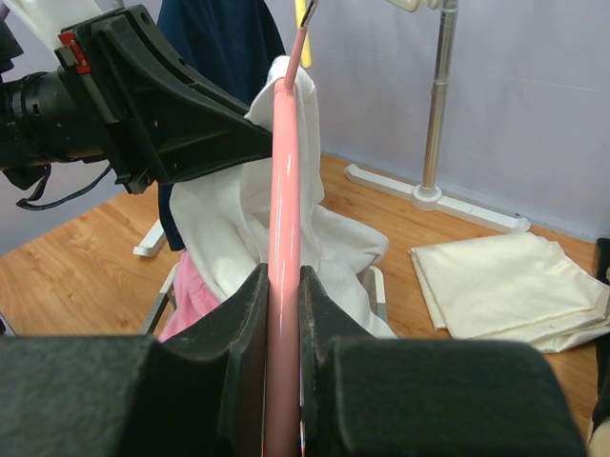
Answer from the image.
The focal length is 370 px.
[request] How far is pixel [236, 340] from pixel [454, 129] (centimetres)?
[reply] 75
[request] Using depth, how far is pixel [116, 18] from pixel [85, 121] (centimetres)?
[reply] 6
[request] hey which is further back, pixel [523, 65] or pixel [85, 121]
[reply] pixel [523, 65]
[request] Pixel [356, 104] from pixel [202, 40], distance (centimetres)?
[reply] 41
